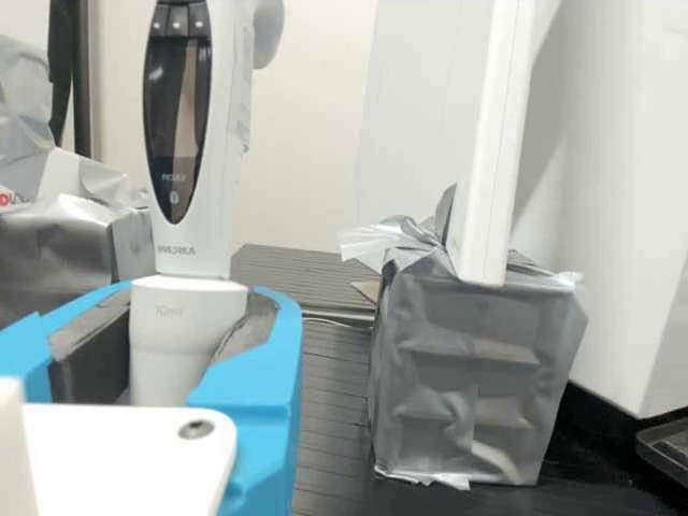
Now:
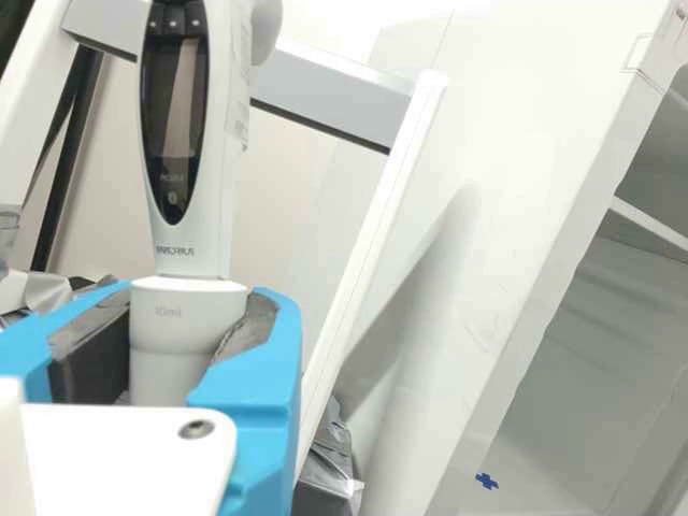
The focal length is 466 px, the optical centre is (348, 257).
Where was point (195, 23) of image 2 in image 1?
moved
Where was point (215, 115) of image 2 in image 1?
moved
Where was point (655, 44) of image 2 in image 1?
out of view
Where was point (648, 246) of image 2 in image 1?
out of view
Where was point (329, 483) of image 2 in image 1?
[536, 281]
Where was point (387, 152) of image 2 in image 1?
out of view
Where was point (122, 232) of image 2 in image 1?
hidden
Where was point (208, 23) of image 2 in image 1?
moved
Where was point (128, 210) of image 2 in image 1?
hidden
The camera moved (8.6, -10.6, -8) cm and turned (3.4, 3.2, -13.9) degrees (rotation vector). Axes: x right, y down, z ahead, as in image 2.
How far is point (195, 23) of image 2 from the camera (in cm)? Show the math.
Same point in image 1: it moved, so can't triangulate
Depth by eye: about 10.7 cm
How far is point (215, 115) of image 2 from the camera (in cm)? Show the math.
Same point in image 1: it moved, so can't triangulate
Depth by eye: about 11.0 cm
